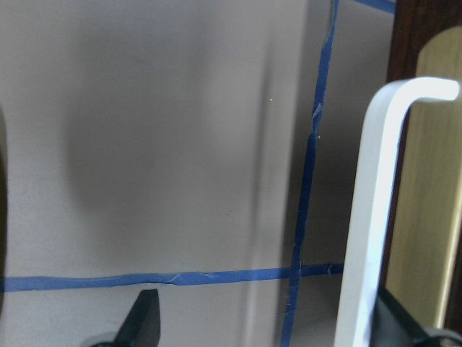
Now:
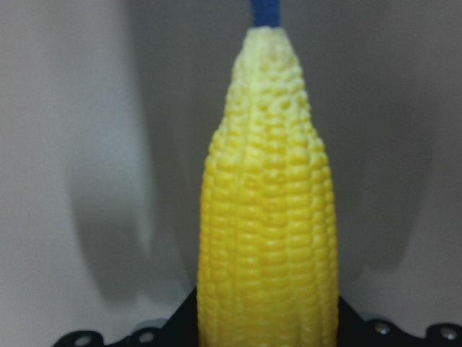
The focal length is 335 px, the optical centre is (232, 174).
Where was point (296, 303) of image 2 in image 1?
out of view
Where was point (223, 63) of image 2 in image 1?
out of view
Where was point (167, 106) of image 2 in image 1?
out of view
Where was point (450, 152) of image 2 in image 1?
[118, 155]
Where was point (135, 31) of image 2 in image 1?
out of view
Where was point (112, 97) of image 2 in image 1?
out of view
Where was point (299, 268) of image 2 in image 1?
out of view
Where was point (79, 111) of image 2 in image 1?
out of view
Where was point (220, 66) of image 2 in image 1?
out of view
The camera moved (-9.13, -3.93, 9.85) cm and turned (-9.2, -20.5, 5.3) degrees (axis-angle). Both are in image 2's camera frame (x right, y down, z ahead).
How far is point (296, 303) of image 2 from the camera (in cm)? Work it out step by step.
Match in image 1: out of view, so can't triangulate
Estimated depth: about 11.0 cm
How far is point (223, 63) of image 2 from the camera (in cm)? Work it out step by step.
Match in image 1: out of view, so can't triangulate
Estimated depth: about 13.0 cm
